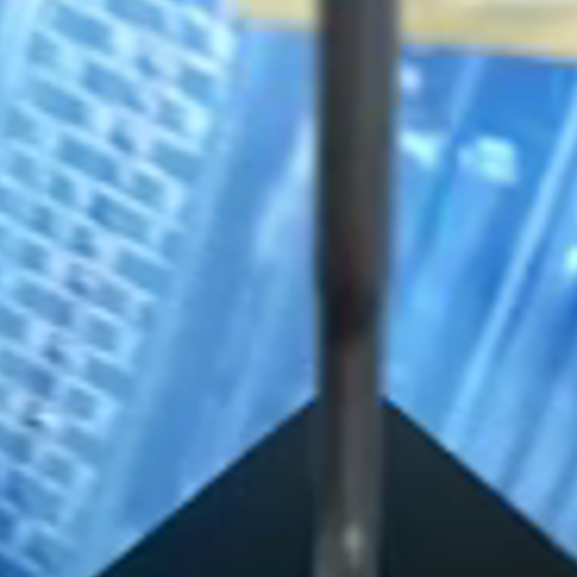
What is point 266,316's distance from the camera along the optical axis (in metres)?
0.27

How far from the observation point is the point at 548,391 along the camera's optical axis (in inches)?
9.84

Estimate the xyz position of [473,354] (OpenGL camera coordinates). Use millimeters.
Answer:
(31, -11, -253)

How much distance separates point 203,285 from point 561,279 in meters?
0.06

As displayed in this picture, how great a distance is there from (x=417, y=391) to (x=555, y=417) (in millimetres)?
24

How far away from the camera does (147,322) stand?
0.28m

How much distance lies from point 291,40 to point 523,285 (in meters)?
0.06

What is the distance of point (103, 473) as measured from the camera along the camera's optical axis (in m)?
0.28

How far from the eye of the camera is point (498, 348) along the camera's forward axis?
25.2cm

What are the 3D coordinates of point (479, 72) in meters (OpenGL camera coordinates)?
(0.031, 0.035, -0.244)

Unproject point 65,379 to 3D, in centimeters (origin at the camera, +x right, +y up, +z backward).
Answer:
(-4.1, -1.7, -28.2)

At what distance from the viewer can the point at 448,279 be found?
9.93 inches

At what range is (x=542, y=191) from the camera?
0.802 feet

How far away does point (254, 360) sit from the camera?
26.8 centimetres

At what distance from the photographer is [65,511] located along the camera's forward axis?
0.939 ft
